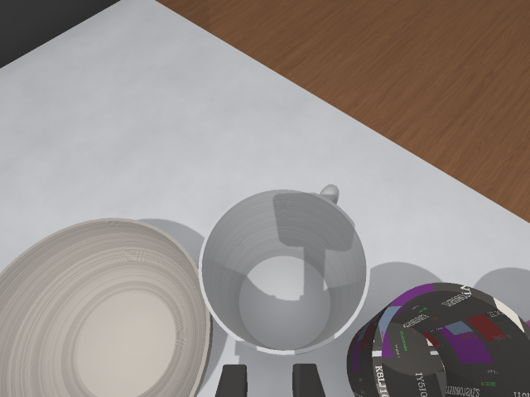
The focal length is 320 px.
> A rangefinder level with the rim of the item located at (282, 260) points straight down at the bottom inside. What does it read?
12 cm
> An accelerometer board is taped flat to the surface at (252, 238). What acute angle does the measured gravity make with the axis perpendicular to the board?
87°
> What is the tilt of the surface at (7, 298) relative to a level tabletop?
79°
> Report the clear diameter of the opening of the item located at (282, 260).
9 cm
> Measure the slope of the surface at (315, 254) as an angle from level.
85°
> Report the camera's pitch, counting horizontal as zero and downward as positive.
62°
